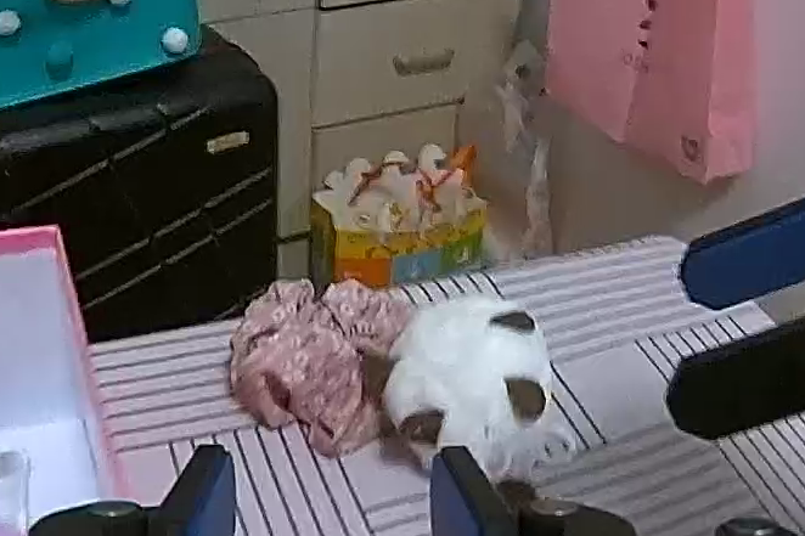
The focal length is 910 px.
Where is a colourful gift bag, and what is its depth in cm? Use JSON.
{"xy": [398, 230], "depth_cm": 131.9}
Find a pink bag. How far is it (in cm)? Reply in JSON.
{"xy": [659, 41], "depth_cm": 97.8}
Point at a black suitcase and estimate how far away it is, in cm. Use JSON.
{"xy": [130, 199], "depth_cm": 97.1}
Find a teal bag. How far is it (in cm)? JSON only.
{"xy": [51, 5], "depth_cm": 86.2}
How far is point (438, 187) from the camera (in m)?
1.353
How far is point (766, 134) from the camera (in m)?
0.926
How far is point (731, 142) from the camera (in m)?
0.935
